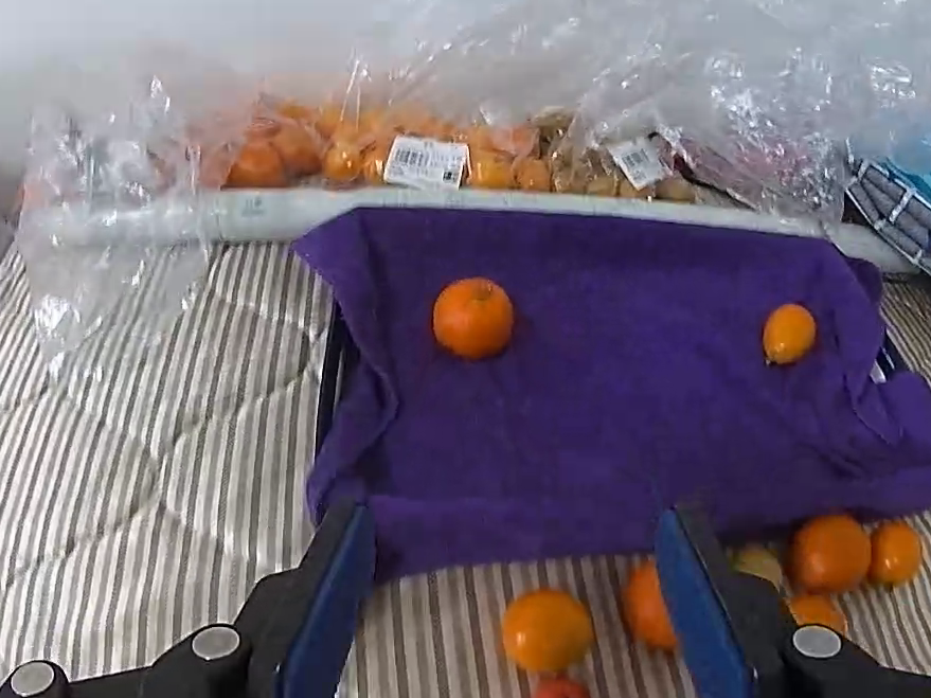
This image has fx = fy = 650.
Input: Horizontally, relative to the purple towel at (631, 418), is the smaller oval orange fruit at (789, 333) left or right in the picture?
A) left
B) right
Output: B) right
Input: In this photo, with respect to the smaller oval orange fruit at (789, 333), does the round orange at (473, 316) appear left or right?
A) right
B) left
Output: B) left
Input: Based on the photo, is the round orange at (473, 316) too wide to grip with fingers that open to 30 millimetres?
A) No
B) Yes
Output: B) Yes
